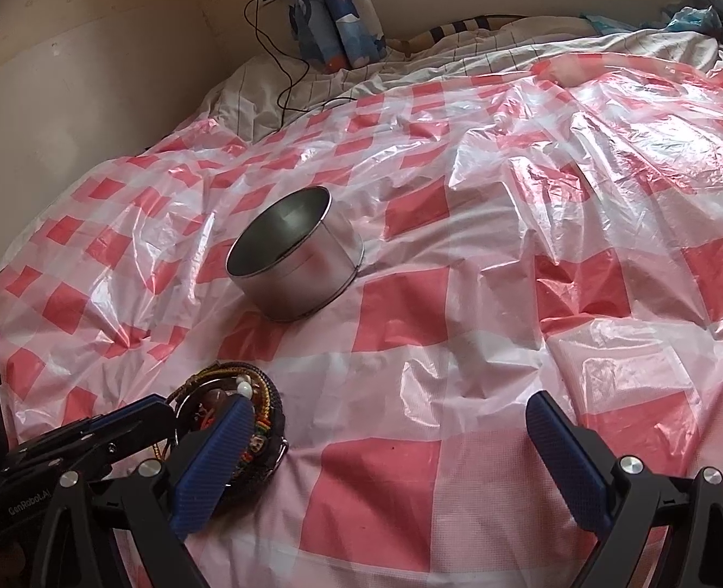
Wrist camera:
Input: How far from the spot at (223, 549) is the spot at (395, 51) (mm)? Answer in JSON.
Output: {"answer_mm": 1073}
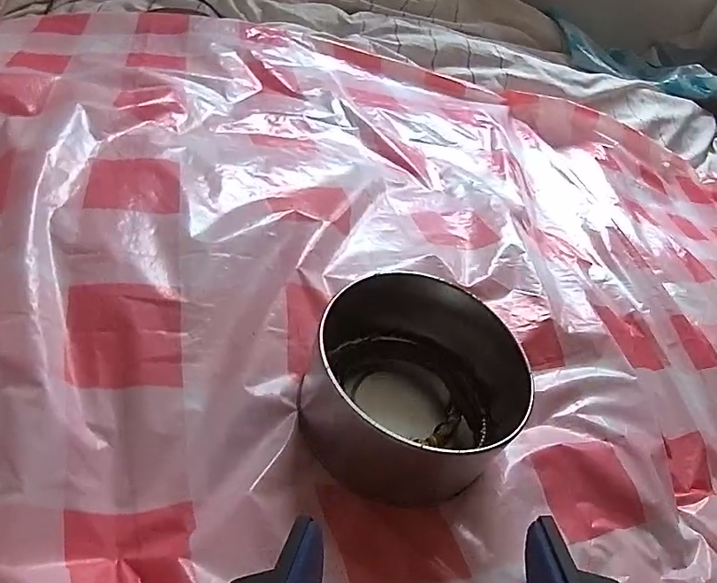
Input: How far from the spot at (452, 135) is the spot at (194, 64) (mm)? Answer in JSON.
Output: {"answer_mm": 259}
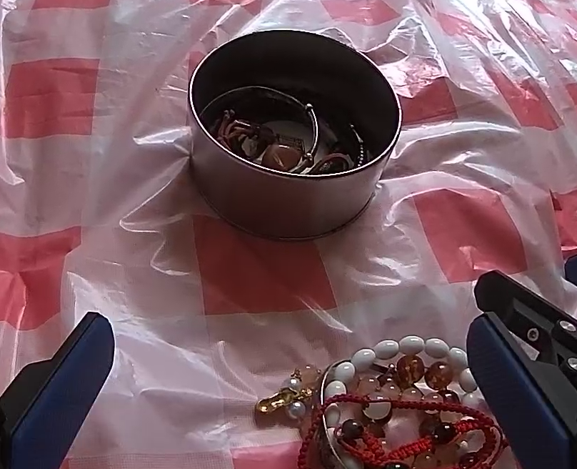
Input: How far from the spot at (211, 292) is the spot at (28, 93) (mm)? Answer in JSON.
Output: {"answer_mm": 153}
